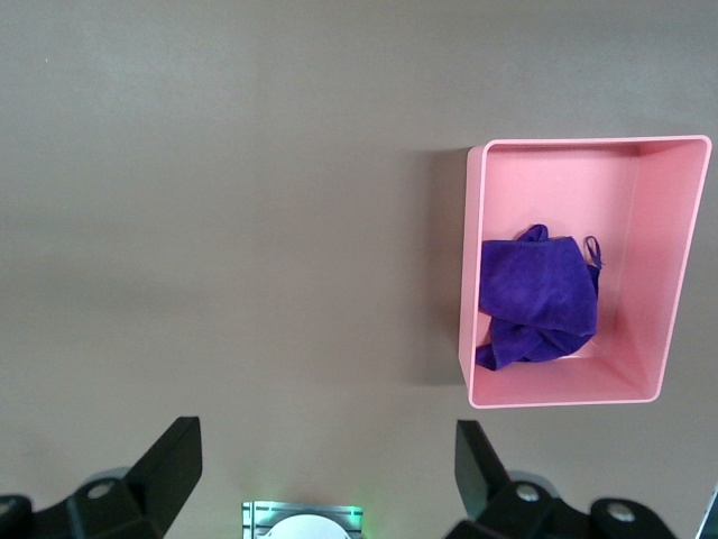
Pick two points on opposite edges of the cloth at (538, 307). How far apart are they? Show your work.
Actual span ≈ 19.5 cm
Endpoints: (535, 361), (543, 225)
Span in the image = √((543 − 535)² + (361 − 225)²) = 136 px
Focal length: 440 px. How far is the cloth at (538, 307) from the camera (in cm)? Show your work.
Distance = focal length × actual span / span in the image = 440 × 19.5 / 136 = 63.1 cm
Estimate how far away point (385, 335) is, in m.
0.62
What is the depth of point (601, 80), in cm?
52.5
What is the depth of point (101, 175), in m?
0.55
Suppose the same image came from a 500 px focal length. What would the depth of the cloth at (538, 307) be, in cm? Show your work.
Distance = focal length × actual span / span in the image = 500 × 19.5 / 136 = 71.7 cm
